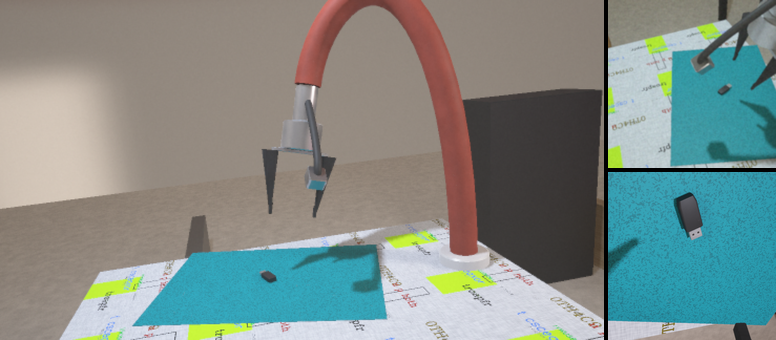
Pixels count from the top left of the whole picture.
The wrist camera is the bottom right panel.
**am i left of the USB stick**
yes

